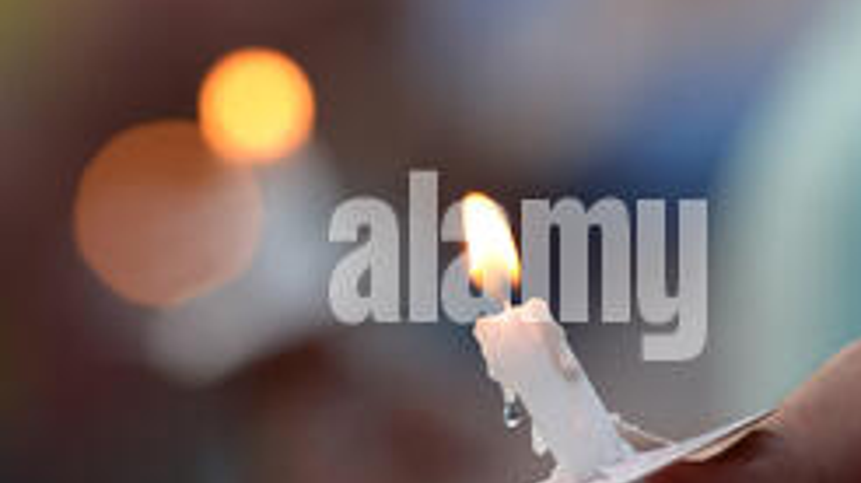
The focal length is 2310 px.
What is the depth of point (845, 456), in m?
0.486
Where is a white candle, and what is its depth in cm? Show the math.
Location: (537, 355)
Endpoints: (463, 208), (593, 474)
Span in the image = sqrt((593 - 463)**2 + (474 - 208)**2) = 296 px
Physical span ~ 4.9 cm
Depth = focal length * physical span / span in the image = 2310 * 4.9 / 296 = 38.2 cm
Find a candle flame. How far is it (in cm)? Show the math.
Location: (491, 246)
Endpoints: (474, 194), (505, 302)
Span in the image = sqrt((505 - 474)**2 + (302 - 194)**2) = 112 px
Physical span ~ 2.1 cm
Depth = focal length * physical span / span in the image = 2310 * 2.1 / 112 = 43.3 cm
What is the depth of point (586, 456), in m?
0.380
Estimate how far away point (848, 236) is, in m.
0.620
